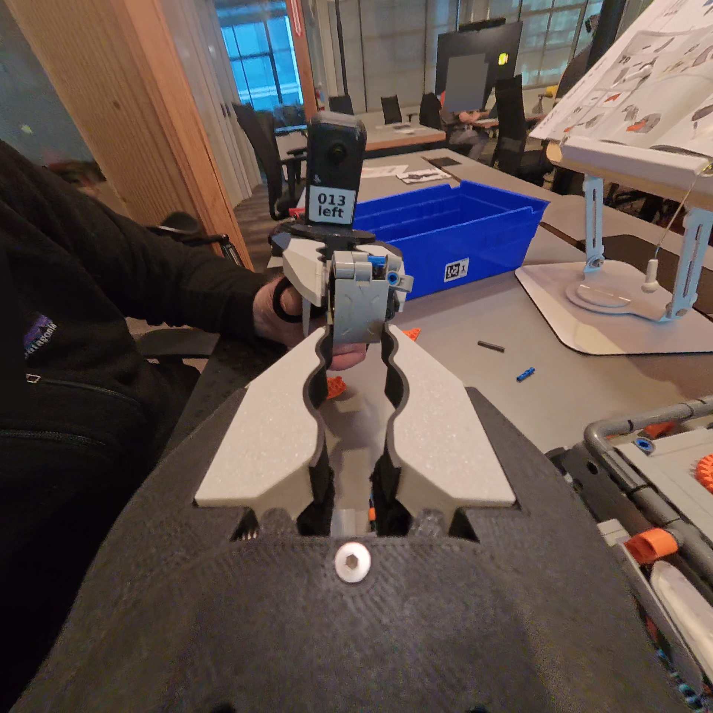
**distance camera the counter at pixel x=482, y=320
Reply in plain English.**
Looks like 40.7 cm.

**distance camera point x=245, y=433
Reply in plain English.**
Looks like 7.7 cm.

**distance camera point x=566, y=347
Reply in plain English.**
Looks like 34.8 cm.

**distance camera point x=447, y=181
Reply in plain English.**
Looks like 108.6 cm.

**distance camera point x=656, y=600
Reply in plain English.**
Looks like 10.1 cm.

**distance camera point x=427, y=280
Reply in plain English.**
Looks like 44.8 cm.

